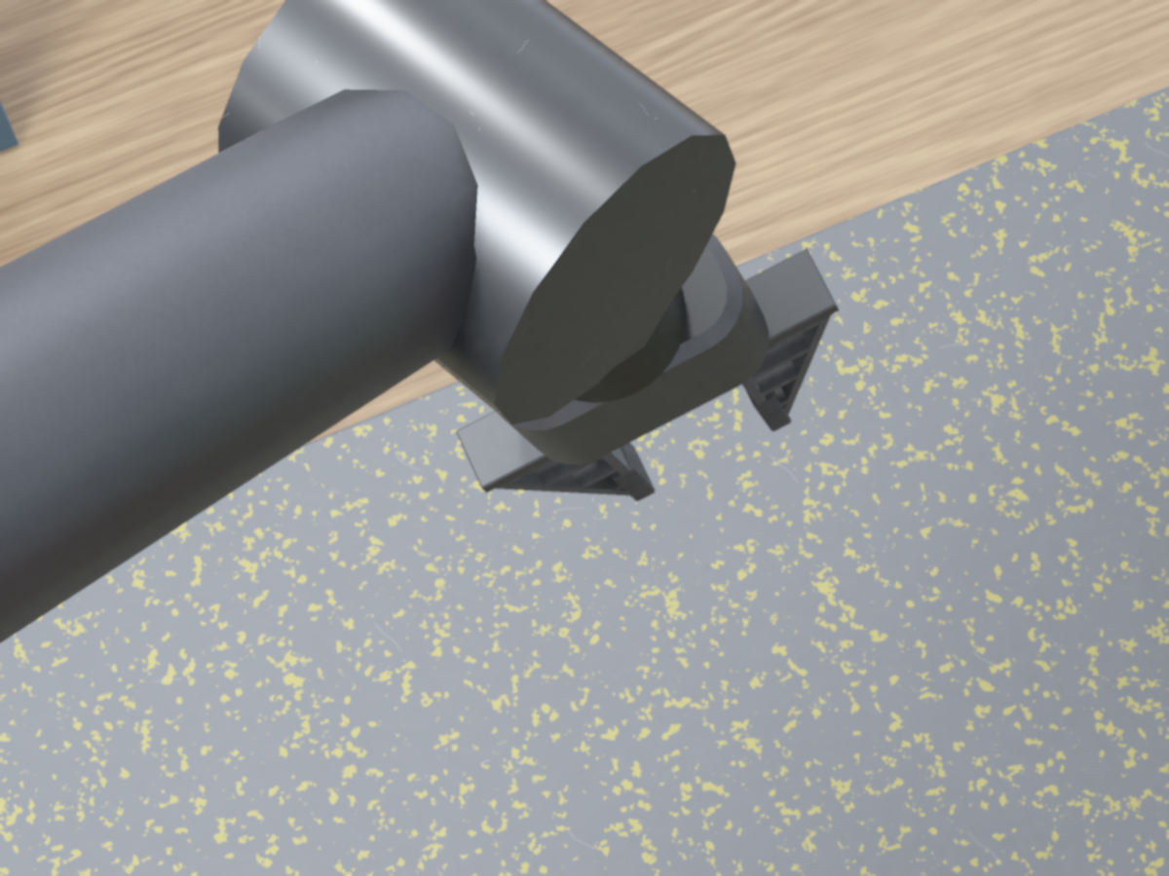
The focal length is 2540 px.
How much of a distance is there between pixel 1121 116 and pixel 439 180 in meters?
0.70

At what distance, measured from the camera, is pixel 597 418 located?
0.65 m

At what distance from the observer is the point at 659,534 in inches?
41.59

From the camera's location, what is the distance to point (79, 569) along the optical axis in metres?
0.43

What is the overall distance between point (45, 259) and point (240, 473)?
5.2 centimetres

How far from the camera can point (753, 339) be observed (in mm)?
658

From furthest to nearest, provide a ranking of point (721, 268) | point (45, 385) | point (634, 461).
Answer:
point (634, 461), point (721, 268), point (45, 385)

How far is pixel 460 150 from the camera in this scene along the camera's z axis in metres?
0.50

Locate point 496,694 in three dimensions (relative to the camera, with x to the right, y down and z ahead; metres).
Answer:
(-0.036, 0.104, 1.030)

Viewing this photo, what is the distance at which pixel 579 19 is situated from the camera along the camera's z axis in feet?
7.47

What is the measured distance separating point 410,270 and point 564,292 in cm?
3.6

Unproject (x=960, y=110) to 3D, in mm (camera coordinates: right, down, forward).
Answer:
(328, -287, 2224)

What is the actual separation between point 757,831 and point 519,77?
21.86 inches

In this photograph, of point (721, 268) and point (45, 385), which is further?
point (721, 268)

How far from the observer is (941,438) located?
1.07 metres

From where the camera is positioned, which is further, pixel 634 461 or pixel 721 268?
pixel 634 461

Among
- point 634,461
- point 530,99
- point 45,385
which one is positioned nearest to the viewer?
point 45,385

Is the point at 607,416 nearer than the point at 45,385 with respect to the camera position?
No

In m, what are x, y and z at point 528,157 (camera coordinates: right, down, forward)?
(-0.011, -0.055, 0.495)

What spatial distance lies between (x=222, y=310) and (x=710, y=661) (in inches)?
23.80

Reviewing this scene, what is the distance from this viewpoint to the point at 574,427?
0.65 meters

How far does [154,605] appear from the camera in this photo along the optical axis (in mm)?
1051

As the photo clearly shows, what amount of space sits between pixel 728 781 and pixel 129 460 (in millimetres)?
609
